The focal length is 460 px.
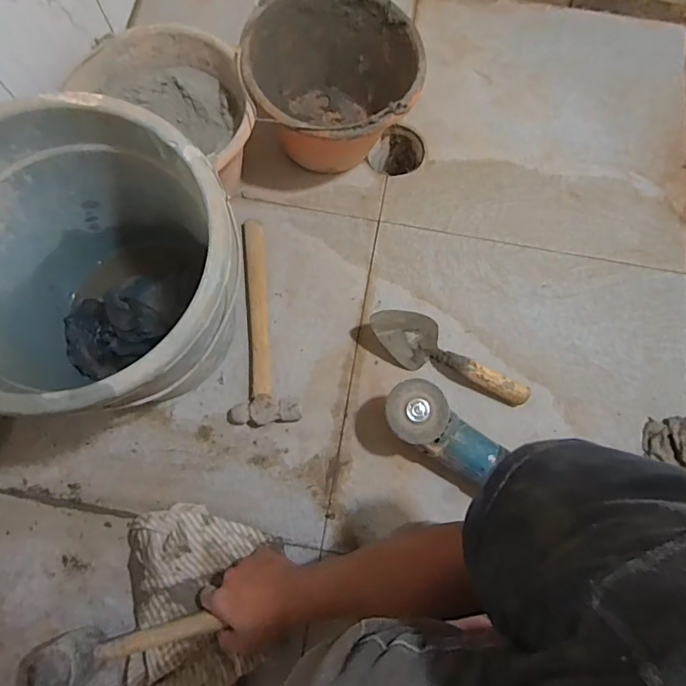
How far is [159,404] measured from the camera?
2.232ft

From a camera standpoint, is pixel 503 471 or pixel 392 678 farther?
pixel 503 471

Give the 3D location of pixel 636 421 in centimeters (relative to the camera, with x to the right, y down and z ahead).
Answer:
(43.6, 11.7, 68.8)

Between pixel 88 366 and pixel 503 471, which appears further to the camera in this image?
pixel 88 366

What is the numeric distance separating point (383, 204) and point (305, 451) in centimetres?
41.4

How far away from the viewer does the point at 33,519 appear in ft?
2.082

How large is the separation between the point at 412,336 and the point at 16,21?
66.4cm

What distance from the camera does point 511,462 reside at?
14.76 inches

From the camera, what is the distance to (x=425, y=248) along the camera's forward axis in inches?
29.45

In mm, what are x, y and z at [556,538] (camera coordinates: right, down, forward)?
(128, 118, 278)

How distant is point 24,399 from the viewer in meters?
0.390

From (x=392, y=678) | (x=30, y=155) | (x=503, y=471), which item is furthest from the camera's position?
(x=30, y=155)

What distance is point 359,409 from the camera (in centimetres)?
68.3

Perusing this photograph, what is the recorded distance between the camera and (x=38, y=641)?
608 mm

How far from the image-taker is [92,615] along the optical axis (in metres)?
0.612

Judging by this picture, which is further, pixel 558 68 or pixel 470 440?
pixel 558 68

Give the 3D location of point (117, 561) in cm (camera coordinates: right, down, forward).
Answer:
(-30.5, 29.5, 62.7)

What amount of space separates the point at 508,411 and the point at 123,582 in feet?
1.913

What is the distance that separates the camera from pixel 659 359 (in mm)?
712

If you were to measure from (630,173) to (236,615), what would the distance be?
90.0cm

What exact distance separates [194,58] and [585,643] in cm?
78.3

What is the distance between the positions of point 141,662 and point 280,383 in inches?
15.38

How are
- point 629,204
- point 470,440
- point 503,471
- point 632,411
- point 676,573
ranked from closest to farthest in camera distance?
point 676,573, point 503,471, point 470,440, point 632,411, point 629,204
